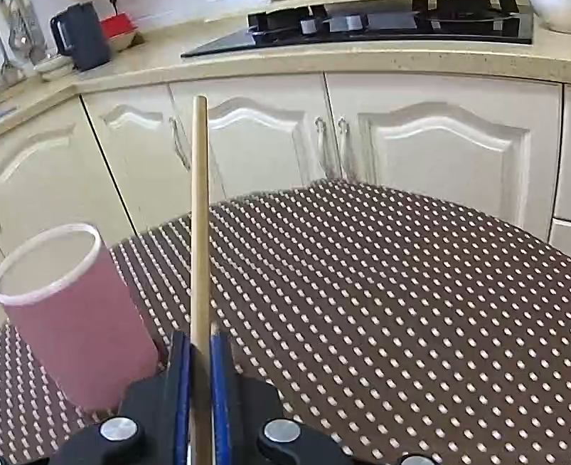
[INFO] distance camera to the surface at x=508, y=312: 28 cm
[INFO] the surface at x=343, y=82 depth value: 72 cm
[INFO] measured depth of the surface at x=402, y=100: 68 cm
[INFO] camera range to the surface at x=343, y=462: 7 cm
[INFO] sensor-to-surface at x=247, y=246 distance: 41 cm
